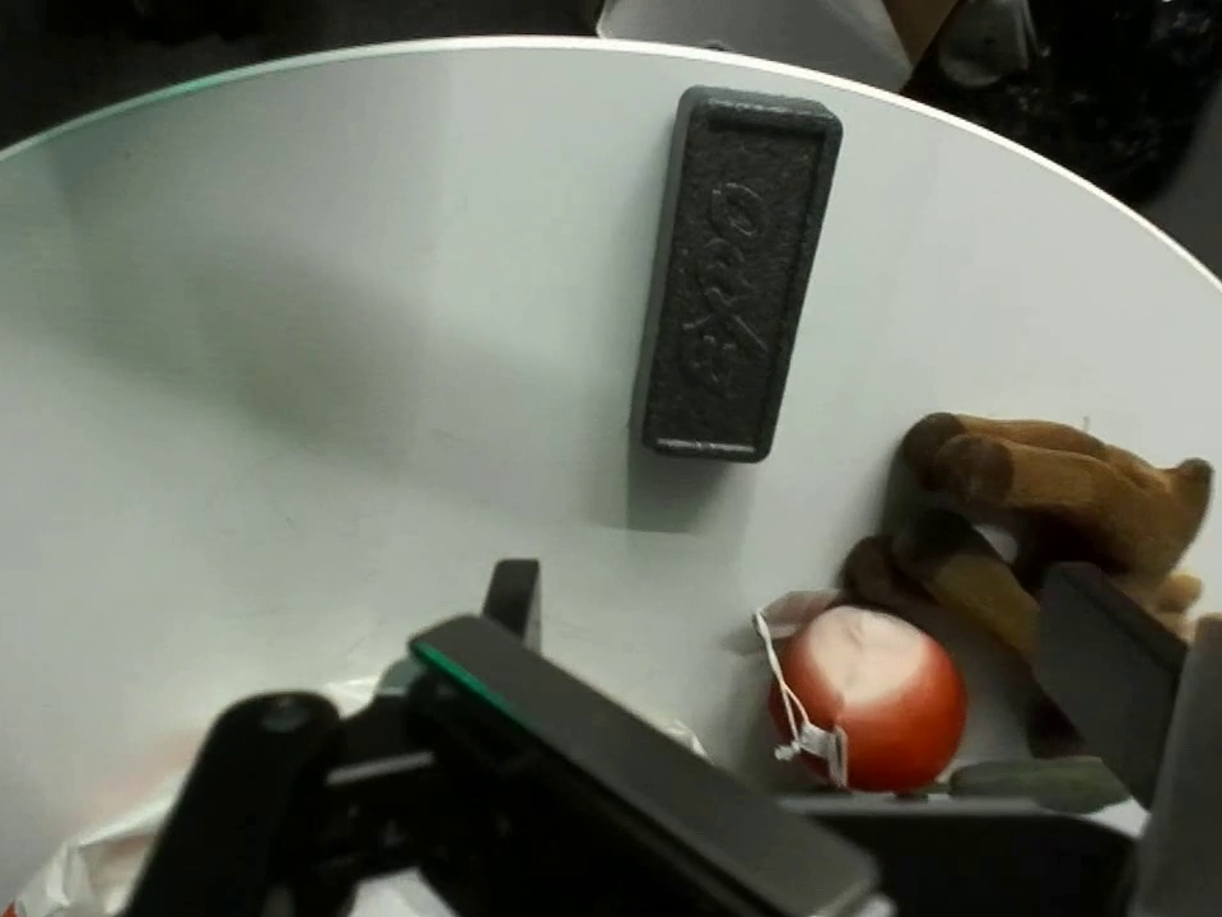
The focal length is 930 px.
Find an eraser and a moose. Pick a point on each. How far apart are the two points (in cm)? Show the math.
Eraser: pixel (741, 275), depth ≈ 32.9 cm
Moose: pixel (1091, 504), depth ≈ 35.4 cm
Difference across the image ≈ 15.9 cm
Depth difference = 35.4 - 32.9 = 2.5 cm
Total distance = √(difference across the image² + depth difference²) = √(15.9² + 2.5²) = 16.1 cm
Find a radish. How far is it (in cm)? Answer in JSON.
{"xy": [886, 720], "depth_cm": 37.4}
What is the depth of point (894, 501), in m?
0.41
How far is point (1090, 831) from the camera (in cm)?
9.2
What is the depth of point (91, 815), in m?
0.47
